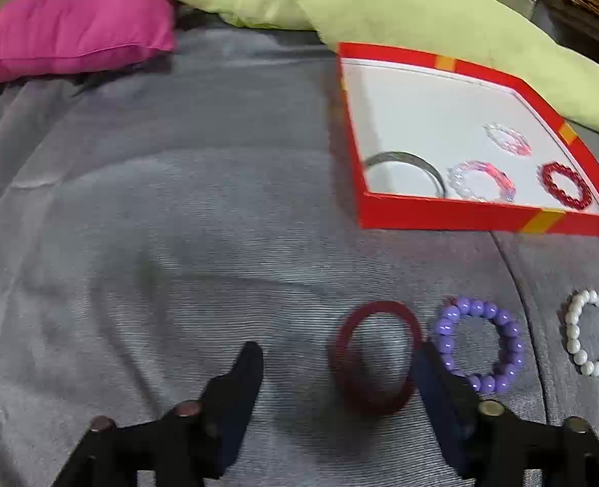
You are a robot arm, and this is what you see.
1. Distance from camera to pixel (353, 36) minus distance to the red tray at (489, 219): what is it?
14.5 cm.
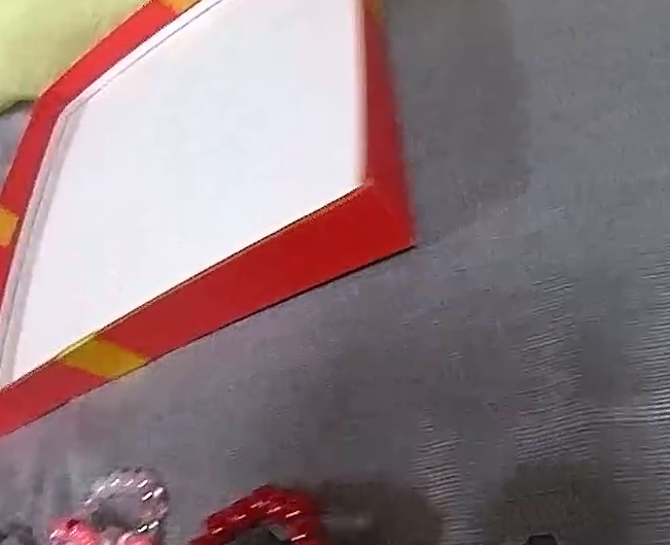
2. Distance from camera to pixel (82, 10) minus distance to pixel (401, 86): what is it?
12.9 cm.
